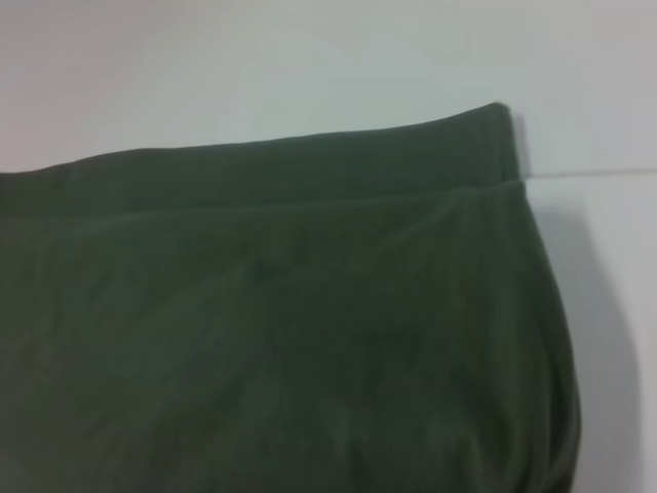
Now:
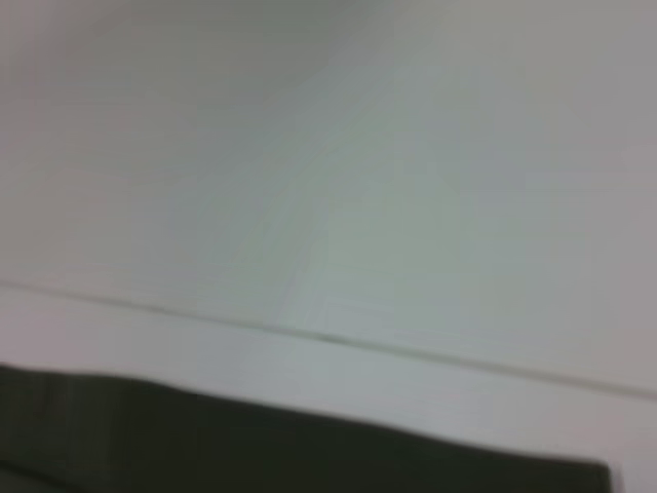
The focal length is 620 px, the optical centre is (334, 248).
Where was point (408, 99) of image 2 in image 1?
out of view
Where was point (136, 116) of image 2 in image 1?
[53, 44]
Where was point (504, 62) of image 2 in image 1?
out of view
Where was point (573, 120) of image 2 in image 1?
out of view
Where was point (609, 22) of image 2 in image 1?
out of view
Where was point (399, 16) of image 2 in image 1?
out of view
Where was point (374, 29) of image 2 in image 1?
out of view
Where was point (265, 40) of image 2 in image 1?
out of view
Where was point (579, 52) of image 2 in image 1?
out of view
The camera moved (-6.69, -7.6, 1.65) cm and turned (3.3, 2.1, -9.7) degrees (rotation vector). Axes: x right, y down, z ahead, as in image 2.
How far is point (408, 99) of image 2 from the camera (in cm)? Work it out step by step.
In image 1: out of view, so can't triangulate
Depth by eye ≈ 53.2 cm
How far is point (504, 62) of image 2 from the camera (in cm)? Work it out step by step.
In image 1: out of view, so can't triangulate
Depth by eye ≈ 56.8 cm
